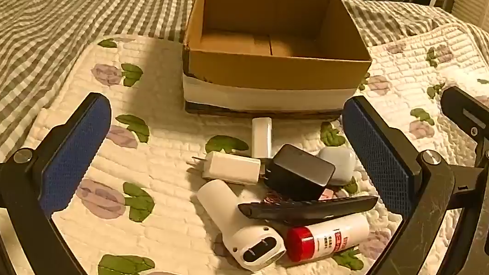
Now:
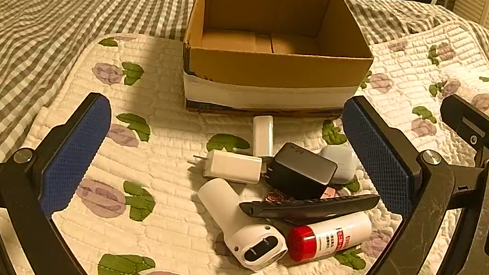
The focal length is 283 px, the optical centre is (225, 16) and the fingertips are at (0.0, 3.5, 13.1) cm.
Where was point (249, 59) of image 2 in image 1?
[248, 61]
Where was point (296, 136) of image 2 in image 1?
[295, 137]
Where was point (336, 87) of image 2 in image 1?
[334, 89]
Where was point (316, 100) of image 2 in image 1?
[314, 102]
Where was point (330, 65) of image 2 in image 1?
[329, 68]
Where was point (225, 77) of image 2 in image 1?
[223, 79]
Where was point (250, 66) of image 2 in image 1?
[249, 68]
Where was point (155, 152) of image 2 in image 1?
[154, 153]
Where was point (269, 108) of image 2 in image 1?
[268, 109]
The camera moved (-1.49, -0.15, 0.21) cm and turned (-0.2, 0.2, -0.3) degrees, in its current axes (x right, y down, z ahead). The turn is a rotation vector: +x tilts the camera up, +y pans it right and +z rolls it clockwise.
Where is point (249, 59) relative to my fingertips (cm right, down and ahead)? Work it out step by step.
In image 1: (248, 61)
Lens distortion: small
With the camera's turn undone = (248, 61) rotated by (0.2, -0.2, 0.3) degrees = (247, 60)
Disparity in x = 247 − 249 = -2 px, too small to triangulate
Estimated depth ≈ 29.0 cm
Right of the camera = (x − centre x) × depth / focal length = (249 − 225) × 29.0 / 283 = 2.5 cm
Down from the camera = (y − centre y) × depth / focal length = (59 − 16) × 29.0 / 283 = 4.4 cm
Offset = (right, down, depth) − fingertips = (2.5, 4.4, 29.0) − (0.0, 3.5, 13.1) = (2.5, 0.9, 15.9) cm
Between the fingers? no
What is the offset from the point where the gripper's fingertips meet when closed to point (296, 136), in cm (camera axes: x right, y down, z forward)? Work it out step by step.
In image 1: (295, 137)
Lens distortion: too large to triangulate
Estimated depth ≈ 33.3 cm
Right of the camera ≈ 9.1 cm
Down from the camera ≈ 15.4 cm
Offset = (right, down, depth) − fingertips = (9.1, 15.4, 33.3) − (0.0, 3.5, 13.1) = (9.1, 11.9, 20.2) cm
Between the fingers? no
